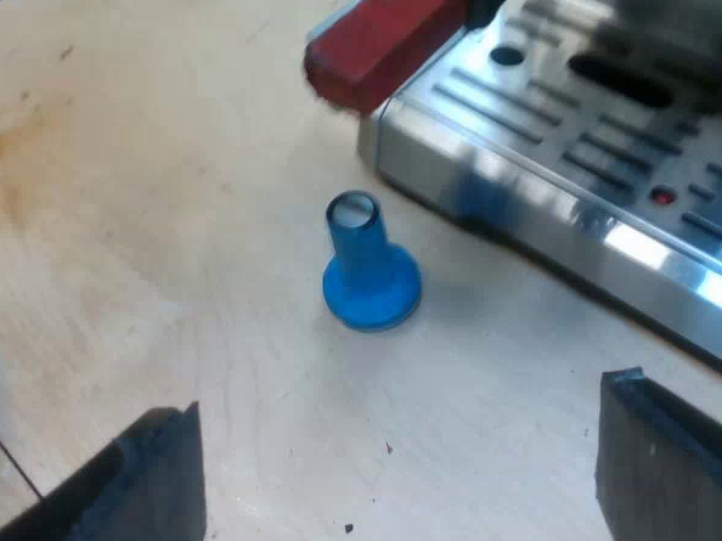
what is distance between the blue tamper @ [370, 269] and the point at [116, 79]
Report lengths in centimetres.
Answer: approximately 26.7 cm
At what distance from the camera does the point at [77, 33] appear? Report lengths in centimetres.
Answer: approximately 54.4 cm
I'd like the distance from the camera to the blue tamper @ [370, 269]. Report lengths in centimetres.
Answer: approximately 34.7 cm
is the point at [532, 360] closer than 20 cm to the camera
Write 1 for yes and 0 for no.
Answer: 0
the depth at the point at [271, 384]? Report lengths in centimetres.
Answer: approximately 36.5 cm
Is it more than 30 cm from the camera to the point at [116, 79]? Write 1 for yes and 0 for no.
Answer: 1
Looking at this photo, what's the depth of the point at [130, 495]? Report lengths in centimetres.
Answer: approximately 8.5 cm
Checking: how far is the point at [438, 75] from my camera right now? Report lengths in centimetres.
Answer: approximately 38.7 cm
